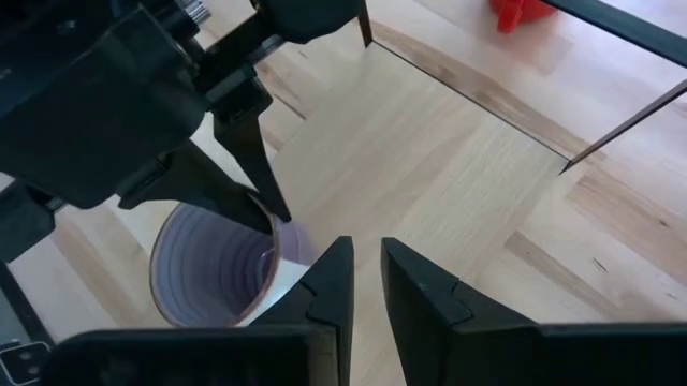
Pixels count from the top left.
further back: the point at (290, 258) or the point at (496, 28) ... the point at (496, 28)
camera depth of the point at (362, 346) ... 27.1 centimeters
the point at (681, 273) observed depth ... 27.1 centimeters
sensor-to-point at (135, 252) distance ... 38.4 centimeters
